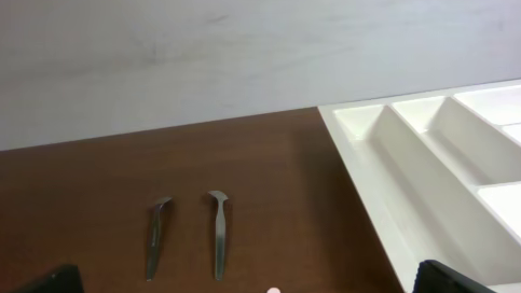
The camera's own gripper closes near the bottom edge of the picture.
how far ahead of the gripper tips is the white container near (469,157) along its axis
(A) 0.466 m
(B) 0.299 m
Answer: (B)
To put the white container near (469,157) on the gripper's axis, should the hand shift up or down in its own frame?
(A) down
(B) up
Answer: (A)
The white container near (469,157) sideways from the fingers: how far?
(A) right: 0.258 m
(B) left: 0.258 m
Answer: (A)
